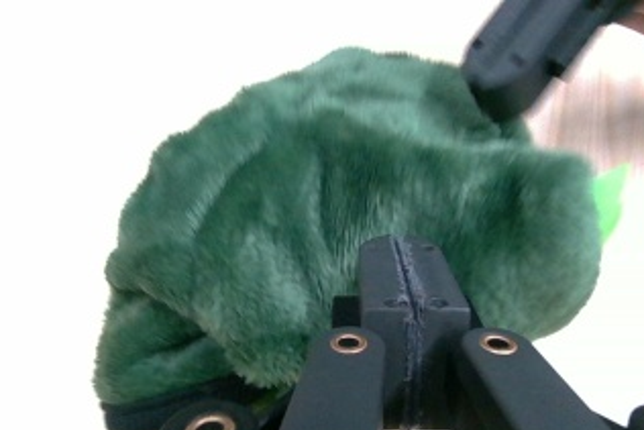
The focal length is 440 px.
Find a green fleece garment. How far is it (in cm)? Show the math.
Pixel: (351, 153)
Edge pixels: (111, 257), (587, 165)
Apparent size = √((587 − 111)² + (257 − 165)²) = 485 px
Actual size ≈ 13.2 cm
Depth = focal length × actual size ÷ apparent size = 440 × 13.2 ÷ 485 = 12.0 cm
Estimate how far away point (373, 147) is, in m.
0.123
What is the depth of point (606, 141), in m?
0.247
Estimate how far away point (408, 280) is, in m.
0.085
